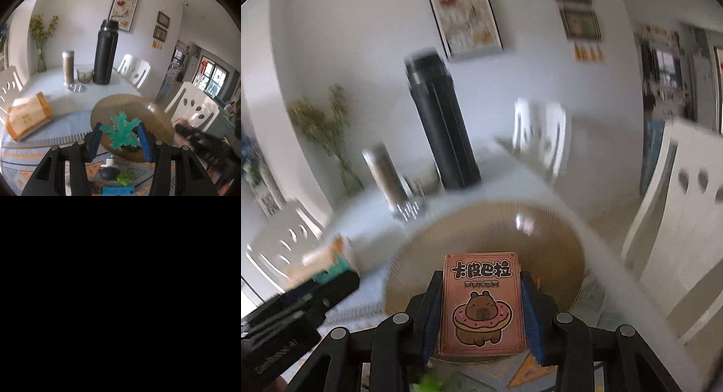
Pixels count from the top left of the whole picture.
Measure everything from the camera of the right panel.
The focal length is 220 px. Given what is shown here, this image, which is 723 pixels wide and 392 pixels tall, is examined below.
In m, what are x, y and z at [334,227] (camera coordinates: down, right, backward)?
(0.095, -0.525, -0.632)

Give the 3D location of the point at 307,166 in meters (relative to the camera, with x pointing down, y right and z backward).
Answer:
(-0.149, -0.716, -0.669)

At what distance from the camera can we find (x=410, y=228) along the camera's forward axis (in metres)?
0.50

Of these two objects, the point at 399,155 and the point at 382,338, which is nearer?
the point at 382,338

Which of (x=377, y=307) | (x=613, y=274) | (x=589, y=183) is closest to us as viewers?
(x=613, y=274)

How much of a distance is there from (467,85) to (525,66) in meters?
0.29

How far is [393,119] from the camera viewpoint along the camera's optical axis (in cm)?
84.2

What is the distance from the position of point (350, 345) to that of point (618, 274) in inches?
12.82

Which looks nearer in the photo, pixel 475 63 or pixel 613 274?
pixel 613 274

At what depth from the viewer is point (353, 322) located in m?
0.28

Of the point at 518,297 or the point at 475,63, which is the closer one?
the point at 518,297

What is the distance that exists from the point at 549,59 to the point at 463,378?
1174 mm

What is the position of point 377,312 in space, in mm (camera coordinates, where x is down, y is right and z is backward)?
(194, -181, -296)

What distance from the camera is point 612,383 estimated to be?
0.04 meters

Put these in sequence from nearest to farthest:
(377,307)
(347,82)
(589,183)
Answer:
(377,307)
(347,82)
(589,183)

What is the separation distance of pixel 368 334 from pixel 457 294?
50mm

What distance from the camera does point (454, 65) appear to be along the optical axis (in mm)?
812

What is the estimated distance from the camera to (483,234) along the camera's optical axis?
36.4cm

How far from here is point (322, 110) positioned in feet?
2.36

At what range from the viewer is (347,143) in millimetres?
818

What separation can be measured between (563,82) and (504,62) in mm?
322

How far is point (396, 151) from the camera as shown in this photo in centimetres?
90.5

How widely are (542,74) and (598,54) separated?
0.41 metres
